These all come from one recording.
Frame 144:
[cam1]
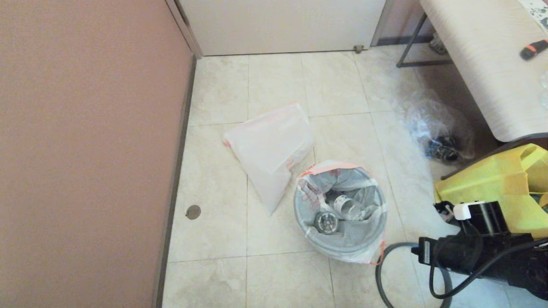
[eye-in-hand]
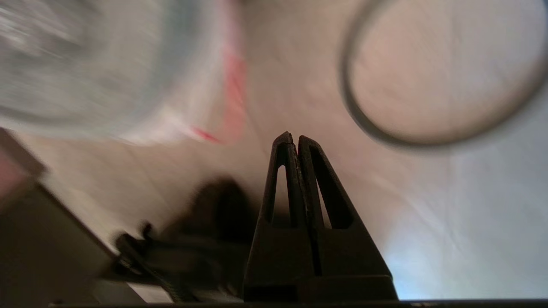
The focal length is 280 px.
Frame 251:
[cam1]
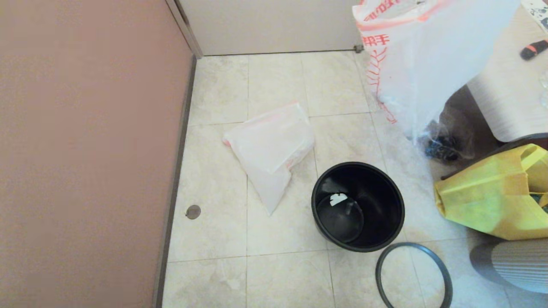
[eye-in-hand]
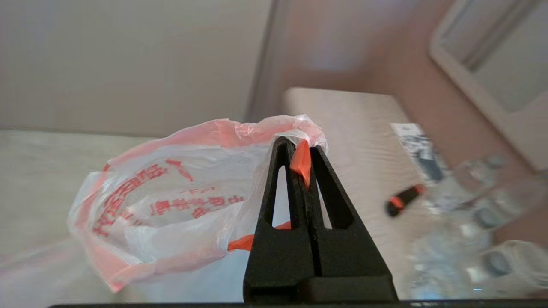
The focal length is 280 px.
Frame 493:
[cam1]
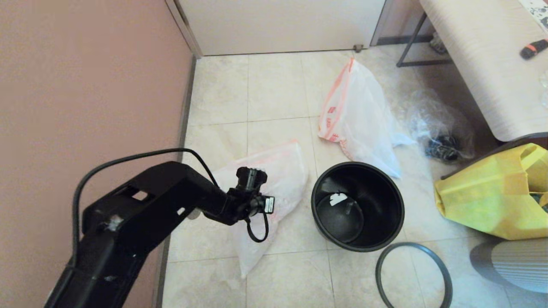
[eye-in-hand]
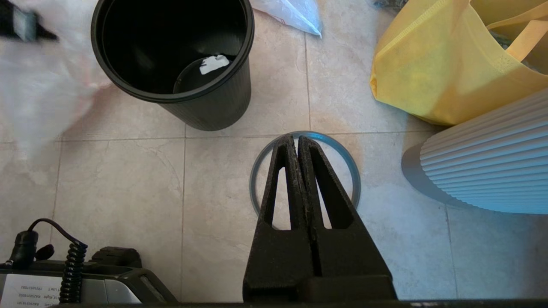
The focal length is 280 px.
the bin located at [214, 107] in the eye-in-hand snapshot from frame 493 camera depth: 48.7 centimetres
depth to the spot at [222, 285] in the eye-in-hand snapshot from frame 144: 35.6 centimetres
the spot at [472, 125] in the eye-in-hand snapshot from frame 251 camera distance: 68.0 centimetres
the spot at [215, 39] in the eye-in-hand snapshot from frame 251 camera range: 75.9 centimetres
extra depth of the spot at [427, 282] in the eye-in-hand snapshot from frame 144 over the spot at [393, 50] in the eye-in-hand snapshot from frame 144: 26.2 centimetres
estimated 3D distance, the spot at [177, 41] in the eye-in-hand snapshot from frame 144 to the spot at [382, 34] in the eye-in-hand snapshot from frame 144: 28.2 centimetres
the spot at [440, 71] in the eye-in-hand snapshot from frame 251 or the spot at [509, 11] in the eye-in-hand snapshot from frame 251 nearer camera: the spot at [509, 11] in the eye-in-hand snapshot from frame 251
